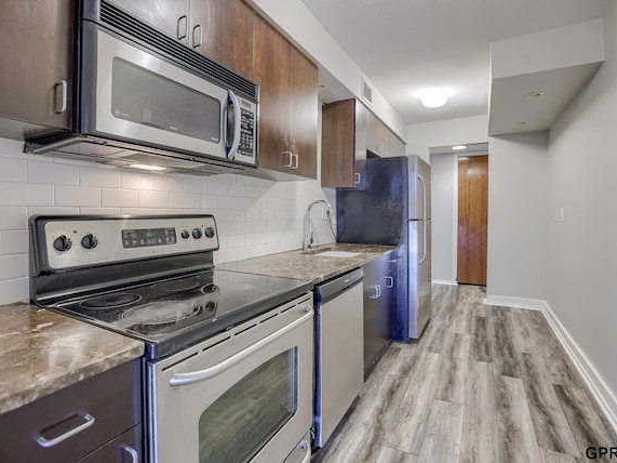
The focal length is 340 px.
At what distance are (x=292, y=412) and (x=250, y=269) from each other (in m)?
0.69

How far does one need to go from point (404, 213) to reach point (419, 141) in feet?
7.37

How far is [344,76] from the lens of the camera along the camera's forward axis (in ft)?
8.67

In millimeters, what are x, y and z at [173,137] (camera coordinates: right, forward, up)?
(-459, 1157, 318)

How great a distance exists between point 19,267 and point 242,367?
30.4 inches

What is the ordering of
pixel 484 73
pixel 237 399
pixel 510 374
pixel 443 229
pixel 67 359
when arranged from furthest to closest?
pixel 443 229 → pixel 484 73 → pixel 510 374 → pixel 237 399 → pixel 67 359

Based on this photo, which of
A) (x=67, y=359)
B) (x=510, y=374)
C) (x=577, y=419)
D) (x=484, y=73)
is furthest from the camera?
(x=484, y=73)

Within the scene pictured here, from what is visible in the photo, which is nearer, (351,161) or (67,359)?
(67,359)

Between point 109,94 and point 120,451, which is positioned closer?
point 120,451

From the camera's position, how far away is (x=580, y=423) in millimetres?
1827

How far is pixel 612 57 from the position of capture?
2.02 metres

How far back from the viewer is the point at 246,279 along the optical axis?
1475mm

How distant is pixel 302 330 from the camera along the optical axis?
137 cm

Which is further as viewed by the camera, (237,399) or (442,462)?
(442,462)

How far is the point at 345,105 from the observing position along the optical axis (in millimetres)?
2925

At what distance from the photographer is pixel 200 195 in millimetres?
1744

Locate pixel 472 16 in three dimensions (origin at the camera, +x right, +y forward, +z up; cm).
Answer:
(109, 223, 143)

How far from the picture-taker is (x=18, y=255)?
108cm

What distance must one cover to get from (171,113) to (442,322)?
3402 millimetres

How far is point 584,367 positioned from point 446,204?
3.50 meters

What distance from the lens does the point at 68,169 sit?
47.7 inches

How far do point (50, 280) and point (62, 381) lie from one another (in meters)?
0.63

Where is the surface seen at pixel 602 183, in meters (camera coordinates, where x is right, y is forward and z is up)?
(1.89, 2.15, 0.31)
